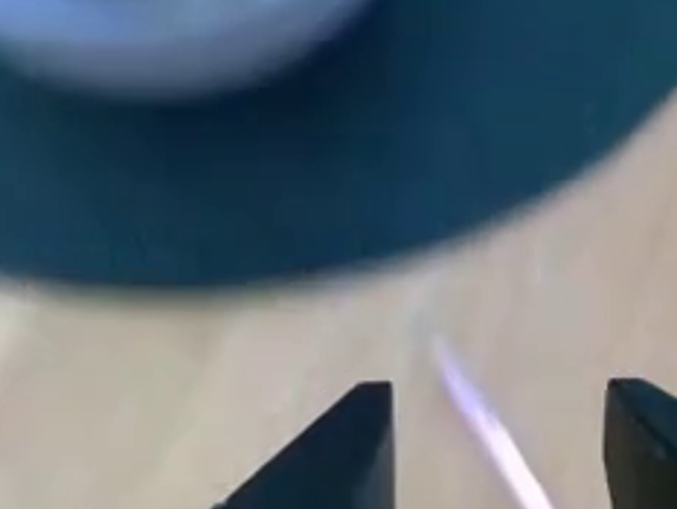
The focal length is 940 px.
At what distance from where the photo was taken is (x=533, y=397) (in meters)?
0.228

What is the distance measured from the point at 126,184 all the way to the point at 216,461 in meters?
0.076

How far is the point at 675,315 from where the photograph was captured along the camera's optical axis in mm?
233

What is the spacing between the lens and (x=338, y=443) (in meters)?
0.087

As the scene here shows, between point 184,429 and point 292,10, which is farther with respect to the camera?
point 184,429

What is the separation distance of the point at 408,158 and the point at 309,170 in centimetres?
2.6

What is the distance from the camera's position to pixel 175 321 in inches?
9.46

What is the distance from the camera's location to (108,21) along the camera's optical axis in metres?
0.187

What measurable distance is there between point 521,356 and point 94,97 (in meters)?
0.134

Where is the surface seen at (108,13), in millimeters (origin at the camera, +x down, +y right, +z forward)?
(-47, -44, 186)

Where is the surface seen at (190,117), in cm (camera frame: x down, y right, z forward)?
(-3.7, -3.9, 25.7)

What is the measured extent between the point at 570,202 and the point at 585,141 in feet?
0.059

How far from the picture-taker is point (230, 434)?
230 mm

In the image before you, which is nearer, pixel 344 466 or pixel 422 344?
pixel 344 466

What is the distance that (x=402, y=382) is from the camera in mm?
231

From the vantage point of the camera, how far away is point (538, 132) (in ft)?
0.823

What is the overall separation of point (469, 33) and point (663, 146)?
2.45 inches

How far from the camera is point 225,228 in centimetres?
24.6

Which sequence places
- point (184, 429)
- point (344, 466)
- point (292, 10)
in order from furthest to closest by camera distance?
1. point (184, 429)
2. point (292, 10)
3. point (344, 466)

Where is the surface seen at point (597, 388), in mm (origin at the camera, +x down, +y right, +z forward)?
(33, 64, 228)

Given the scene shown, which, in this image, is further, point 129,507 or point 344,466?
point 129,507

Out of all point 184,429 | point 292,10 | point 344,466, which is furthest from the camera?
point 184,429

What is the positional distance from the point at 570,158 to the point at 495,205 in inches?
0.97
